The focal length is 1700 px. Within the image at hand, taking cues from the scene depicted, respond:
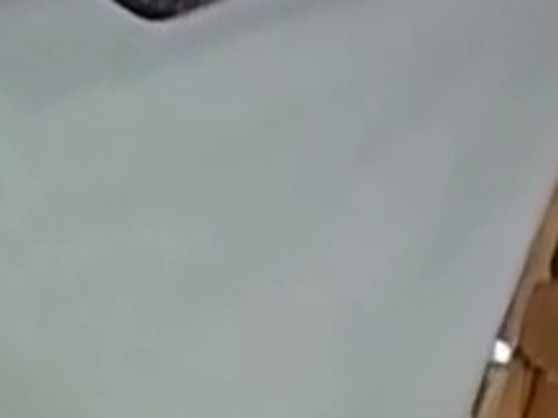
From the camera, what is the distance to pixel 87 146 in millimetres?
739

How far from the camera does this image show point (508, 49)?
3.068 ft

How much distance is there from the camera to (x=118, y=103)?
29.63 inches

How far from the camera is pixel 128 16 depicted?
2.488 feet
